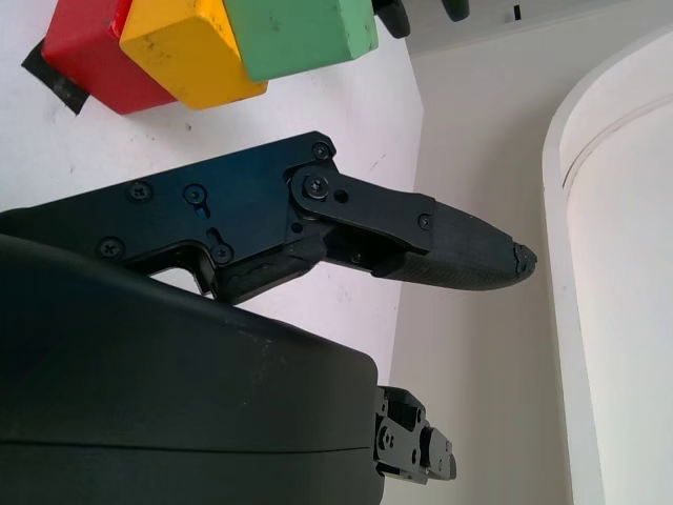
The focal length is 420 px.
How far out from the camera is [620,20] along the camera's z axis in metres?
1.250

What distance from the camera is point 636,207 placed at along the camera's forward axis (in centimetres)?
89.3

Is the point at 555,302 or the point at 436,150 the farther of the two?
the point at 436,150

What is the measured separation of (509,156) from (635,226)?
0.391 m

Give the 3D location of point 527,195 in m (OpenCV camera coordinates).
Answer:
(0.472, -0.152, 1.067)

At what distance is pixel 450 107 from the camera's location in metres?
1.345

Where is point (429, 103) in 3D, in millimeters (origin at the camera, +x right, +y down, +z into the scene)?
(285, -506, 1391)

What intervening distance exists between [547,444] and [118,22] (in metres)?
0.870

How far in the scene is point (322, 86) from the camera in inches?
19.00

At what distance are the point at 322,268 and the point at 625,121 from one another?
965 millimetres

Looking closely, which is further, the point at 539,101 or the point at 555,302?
the point at 539,101

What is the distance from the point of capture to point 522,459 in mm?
756

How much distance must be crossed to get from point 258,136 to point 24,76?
0.187 meters

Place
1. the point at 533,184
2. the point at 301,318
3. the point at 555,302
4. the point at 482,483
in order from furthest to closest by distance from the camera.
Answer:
the point at 533,184, the point at 482,483, the point at 555,302, the point at 301,318

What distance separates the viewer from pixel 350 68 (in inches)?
22.34

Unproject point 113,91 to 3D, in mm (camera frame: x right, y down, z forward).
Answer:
(-120, -84, 212)

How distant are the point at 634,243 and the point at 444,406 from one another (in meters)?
0.522

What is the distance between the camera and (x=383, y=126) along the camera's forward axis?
699 millimetres

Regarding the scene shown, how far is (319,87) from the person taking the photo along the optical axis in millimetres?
476

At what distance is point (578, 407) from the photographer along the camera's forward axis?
0.565 meters

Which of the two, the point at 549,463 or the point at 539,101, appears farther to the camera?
the point at 539,101

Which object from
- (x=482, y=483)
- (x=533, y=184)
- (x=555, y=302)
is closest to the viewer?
(x=555, y=302)

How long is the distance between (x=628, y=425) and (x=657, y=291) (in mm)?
265
